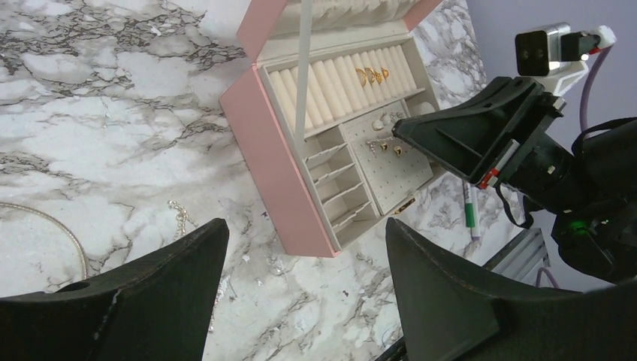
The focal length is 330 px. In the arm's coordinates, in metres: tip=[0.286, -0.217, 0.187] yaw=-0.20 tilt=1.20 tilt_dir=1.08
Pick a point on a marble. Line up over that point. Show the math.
Marble: pixel (120, 68)
Going straight down, the gripper lands at: (194, 243)
Gap right in the image ≈ -0.074 m
Gap up in the image ≈ 0.141 m
Image right, in the arm's axes = (cos(yaw), sin(yaw)) = (cos(-0.20), sin(-0.20)) = (0.980, -0.199)
Image up, in the arm's axes = (-sin(yaw), cos(yaw)) = (0.199, 0.980)
Move = gap right × image right + gap up × image up = -0.074 × (0.980, -0.199) + 0.141 × (0.199, 0.980) = (-0.044, 0.153) m
Target = tip + move = (0.286, -0.217) + (-0.044, 0.153) = (0.242, -0.064) m
Length of the move = √((-0.044)² + 0.153²) = 0.159 m
Lined up before moving (within 0.02 m)? 0.159 ≥ 0.02, so no
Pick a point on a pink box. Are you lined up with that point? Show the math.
Pink box: pixel (324, 216)
Going straight down, the gripper lands at: (194, 243)
Gap right in the image ≈ 0.077 m
Gap up in the image ≈ 0.021 m
Image right, in the arm's axes = (cos(yaw), sin(yaw)) = (cos(-0.20), sin(-0.20)) = (0.980, -0.199)
Image up, in the arm's axes = (-sin(yaw), cos(yaw)) = (0.199, 0.980)
Move = gap right × image right + gap up × image up = 0.077 × (0.980, -0.199) + 0.021 × (0.199, 0.980) = (0.080, 0.005) m
Target = tip + move = (0.286, -0.217) + (0.080, 0.005) = (0.366, -0.212) m
Length of the move = √(0.080² + 0.005²) = 0.080 m
Lined up (within 0.02 m)? 0.080 ≥ 0.02, so no
